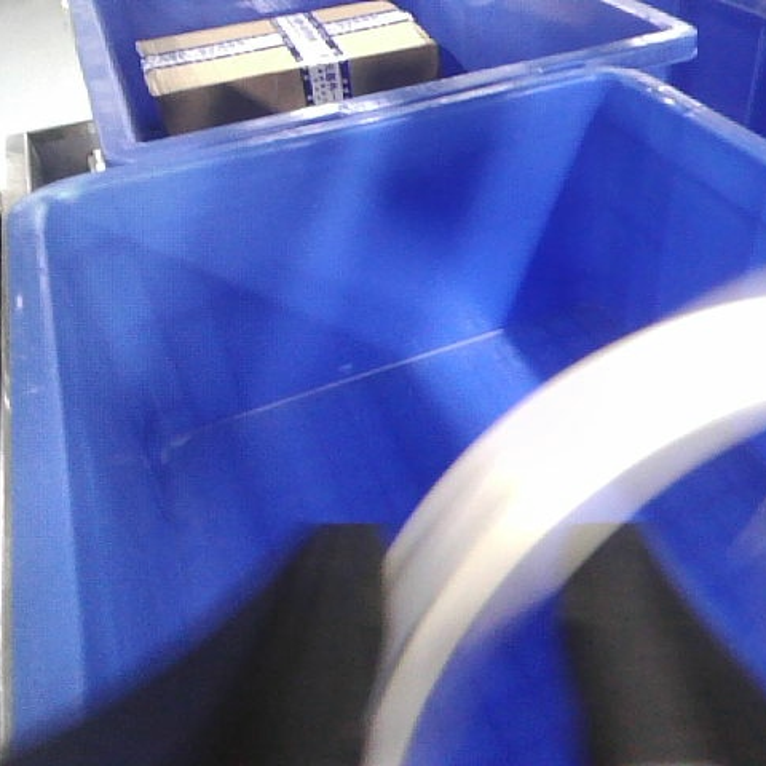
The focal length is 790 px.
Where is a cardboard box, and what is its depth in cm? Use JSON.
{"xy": [260, 67], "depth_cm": 65.8}
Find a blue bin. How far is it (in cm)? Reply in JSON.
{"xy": [260, 350], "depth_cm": 43.4}
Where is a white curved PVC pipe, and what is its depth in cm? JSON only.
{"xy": [679, 391], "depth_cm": 15.8}
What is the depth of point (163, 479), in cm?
42.5
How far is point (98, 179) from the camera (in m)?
0.358
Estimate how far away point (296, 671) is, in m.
0.084
